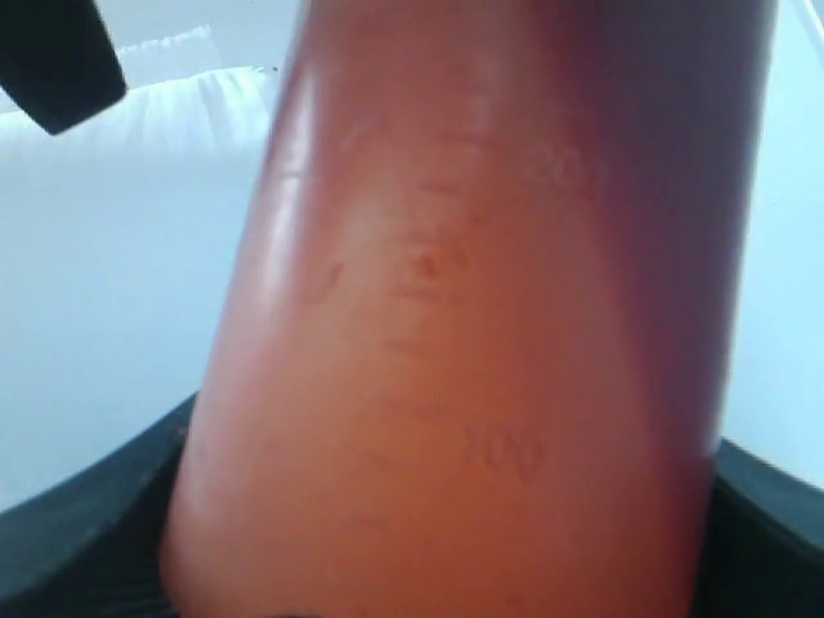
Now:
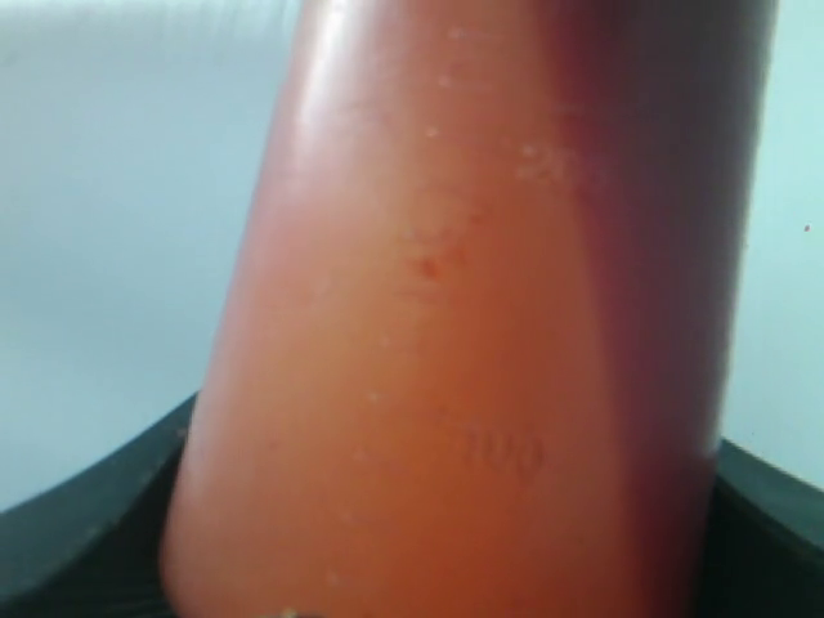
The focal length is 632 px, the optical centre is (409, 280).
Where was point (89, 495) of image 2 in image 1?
on the gripper
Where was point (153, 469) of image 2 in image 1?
on the gripper
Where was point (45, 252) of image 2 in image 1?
out of view
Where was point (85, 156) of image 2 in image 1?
out of view
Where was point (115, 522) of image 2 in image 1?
on the gripper
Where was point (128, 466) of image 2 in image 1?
on the gripper
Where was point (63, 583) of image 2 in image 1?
on the gripper
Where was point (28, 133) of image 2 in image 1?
out of view
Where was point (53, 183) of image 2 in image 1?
out of view
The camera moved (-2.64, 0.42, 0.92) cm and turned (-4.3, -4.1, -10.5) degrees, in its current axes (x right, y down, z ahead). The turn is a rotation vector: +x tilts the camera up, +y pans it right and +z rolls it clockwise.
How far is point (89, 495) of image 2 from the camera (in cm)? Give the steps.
Match in image 1: it moves with the camera, so can't triangulate
Depth ≈ 8.0 cm
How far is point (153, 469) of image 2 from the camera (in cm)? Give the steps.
Match in image 1: it moves with the camera, so can't triangulate
Depth ≈ 8.6 cm
